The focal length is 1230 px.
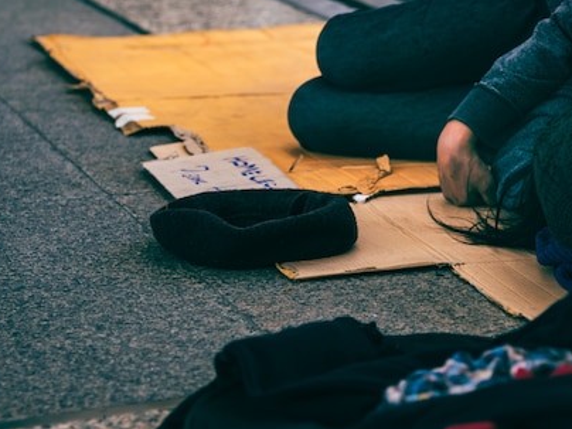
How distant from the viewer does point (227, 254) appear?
2262 millimetres

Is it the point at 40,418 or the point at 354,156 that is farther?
the point at 354,156

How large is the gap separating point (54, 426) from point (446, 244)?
966mm

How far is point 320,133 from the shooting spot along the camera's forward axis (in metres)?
2.92

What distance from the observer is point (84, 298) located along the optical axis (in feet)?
7.17

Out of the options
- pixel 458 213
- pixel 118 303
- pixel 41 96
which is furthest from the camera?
pixel 41 96

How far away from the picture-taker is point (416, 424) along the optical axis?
137 centimetres

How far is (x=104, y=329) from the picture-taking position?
2057mm

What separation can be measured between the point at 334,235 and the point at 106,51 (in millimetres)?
1936

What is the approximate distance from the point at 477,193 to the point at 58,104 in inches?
56.9

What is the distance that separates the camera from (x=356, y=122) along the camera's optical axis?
9.44 feet

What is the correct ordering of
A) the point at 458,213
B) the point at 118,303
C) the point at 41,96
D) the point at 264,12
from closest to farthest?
1. the point at 118,303
2. the point at 458,213
3. the point at 41,96
4. the point at 264,12

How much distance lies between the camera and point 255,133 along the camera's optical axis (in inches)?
125

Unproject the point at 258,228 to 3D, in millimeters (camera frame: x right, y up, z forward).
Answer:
(-50, -26, 2250)

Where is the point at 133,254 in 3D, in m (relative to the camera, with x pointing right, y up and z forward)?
(-0.29, -0.08, 2.39)

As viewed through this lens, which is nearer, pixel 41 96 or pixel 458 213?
pixel 458 213

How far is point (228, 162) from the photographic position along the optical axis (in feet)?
9.39

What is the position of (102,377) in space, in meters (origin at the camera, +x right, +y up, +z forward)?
(-0.28, -0.25, 1.89)

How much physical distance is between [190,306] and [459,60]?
101 centimetres

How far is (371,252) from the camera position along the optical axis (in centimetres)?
237

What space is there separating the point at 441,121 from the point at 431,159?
0.12 m

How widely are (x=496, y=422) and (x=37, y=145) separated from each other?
2.05 m

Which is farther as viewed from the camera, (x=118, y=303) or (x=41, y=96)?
(x=41, y=96)
